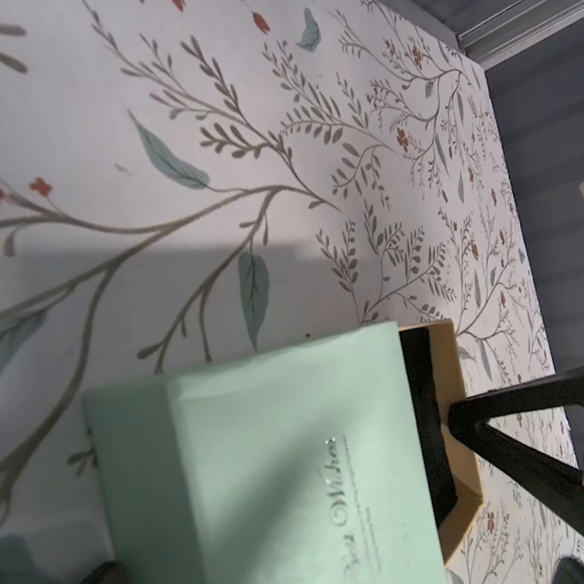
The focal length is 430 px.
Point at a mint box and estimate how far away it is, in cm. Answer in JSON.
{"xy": [339, 548], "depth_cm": 10.3}
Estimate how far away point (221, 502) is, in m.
0.082
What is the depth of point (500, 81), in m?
0.542
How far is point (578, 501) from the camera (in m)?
0.159
